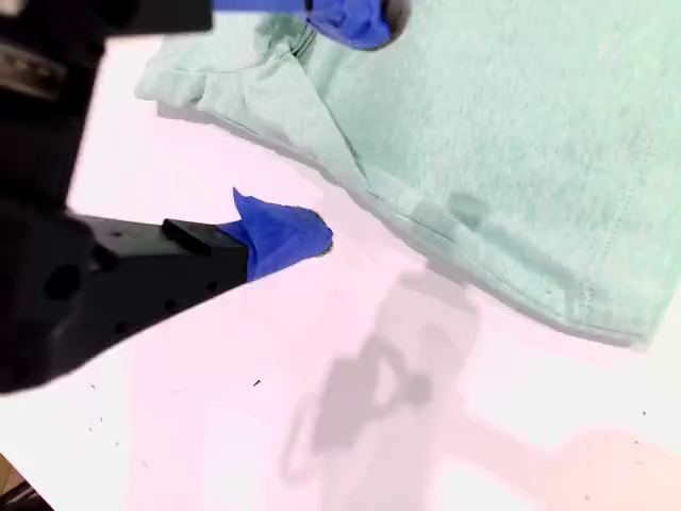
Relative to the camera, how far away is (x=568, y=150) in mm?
145

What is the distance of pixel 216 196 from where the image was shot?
227mm

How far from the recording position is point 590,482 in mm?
140

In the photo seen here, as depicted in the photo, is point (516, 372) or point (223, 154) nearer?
point (516, 372)

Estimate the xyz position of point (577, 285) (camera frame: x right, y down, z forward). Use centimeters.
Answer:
(7.9, 0.8, 14.1)

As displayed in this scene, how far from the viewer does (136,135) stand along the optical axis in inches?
10.35

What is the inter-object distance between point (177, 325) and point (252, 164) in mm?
99

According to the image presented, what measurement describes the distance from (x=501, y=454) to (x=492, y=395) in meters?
0.021

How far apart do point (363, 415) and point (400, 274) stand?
2.49 inches

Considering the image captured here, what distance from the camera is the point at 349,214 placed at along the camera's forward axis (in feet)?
0.624

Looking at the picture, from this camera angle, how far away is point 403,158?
0.558 ft

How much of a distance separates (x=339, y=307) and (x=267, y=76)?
112 millimetres

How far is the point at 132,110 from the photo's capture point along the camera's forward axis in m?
0.266

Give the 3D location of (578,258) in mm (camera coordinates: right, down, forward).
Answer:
(79, -1, 141)

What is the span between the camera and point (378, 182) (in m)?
0.173

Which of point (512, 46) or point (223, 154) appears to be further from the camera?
point (223, 154)

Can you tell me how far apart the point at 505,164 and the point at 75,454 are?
1.004ft

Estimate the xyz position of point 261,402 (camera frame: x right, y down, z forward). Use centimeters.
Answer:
(-4.0, 6.9, 20.4)

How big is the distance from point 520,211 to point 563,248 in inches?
0.76

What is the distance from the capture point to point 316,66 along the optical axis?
0.619 ft
